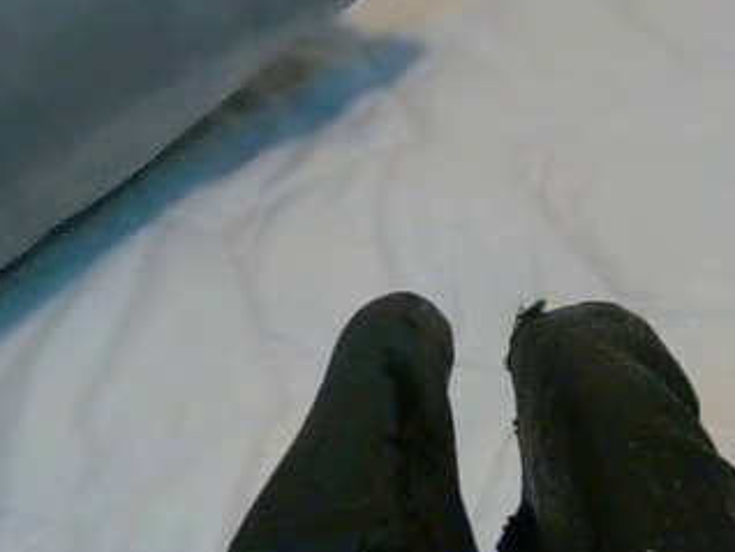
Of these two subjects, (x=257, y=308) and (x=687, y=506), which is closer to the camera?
(x=687, y=506)

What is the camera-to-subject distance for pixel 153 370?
11.72 inches

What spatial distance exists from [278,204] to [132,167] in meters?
0.058

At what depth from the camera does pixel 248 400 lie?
281mm

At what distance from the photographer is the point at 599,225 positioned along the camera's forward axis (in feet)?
0.996

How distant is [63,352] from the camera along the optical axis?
1.028ft

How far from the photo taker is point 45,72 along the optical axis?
12.08 inches

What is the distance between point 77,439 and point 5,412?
3.2 cm

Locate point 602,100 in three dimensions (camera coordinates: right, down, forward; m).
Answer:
(0.088, -0.066, 0.350)

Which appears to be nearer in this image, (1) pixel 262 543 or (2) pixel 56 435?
(1) pixel 262 543

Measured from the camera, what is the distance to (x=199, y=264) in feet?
1.088

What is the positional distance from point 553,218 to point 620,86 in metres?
0.075

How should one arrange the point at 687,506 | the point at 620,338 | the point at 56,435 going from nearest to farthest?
1. the point at 687,506
2. the point at 620,338
3. the point at 56,435

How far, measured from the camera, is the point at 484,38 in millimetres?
401

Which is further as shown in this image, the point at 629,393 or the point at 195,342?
the point at 195,342

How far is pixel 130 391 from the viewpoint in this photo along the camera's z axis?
0.965 ft

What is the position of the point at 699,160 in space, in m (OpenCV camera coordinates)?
(0.112, -0.039, 0.313)

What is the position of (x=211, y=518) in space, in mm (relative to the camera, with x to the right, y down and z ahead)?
(-42, 65, 254)

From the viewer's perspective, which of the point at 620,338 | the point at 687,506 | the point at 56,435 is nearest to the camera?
the point at 687,506

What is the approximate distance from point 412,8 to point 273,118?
0.094m

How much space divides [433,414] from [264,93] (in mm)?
342

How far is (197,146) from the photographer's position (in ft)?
1.271

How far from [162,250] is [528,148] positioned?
13.7 centimetres
